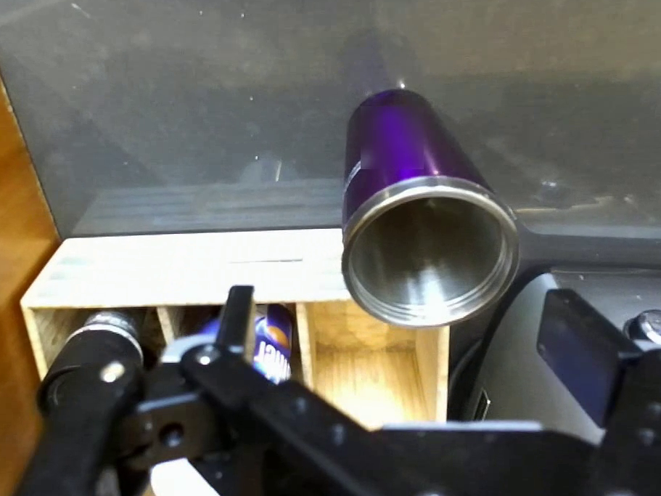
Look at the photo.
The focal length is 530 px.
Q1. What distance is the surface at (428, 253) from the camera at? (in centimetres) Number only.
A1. 28.9

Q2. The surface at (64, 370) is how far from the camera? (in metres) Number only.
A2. 0.310

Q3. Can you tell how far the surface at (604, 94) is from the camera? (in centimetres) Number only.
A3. 36.9

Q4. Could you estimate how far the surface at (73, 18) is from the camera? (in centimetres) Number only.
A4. 34.0

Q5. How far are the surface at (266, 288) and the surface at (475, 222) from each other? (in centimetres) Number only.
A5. 15.8

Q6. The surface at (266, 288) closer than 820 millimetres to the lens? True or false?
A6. true

